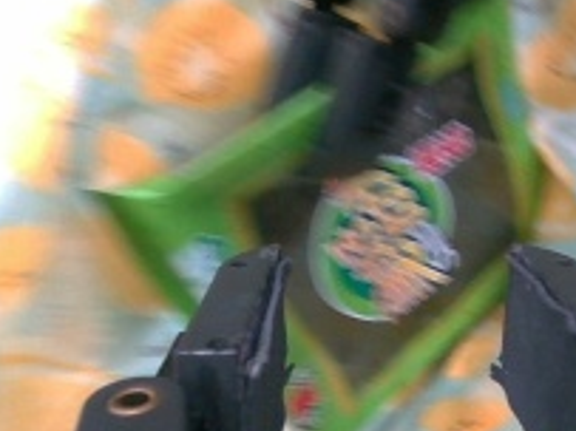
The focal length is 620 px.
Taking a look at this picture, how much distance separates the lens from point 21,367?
198 mm

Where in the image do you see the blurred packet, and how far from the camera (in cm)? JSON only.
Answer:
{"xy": [384, 233], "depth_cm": 19.0}

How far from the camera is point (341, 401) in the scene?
7.68 inches

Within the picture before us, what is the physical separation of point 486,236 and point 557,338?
126 mm

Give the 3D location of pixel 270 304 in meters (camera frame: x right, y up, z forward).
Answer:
(-0.002, -0.013, 0.088)

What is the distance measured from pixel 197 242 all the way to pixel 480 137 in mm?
95

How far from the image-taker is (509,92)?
0.20 m

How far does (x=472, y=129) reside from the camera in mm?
194

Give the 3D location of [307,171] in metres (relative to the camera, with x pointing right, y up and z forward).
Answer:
(0.006, 0.012, 0.176)

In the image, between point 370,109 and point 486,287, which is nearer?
point 370,109

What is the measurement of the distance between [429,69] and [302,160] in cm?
4.9

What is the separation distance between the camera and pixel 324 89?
169mm

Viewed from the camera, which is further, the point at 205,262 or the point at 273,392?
the point at 205,262

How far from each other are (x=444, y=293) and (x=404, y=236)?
25mm

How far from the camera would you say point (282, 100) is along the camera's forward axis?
6.90 inches

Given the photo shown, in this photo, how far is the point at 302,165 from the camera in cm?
17.5

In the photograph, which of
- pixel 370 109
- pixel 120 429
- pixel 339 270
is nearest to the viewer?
pixel 120 429

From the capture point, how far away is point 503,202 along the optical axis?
202 mm
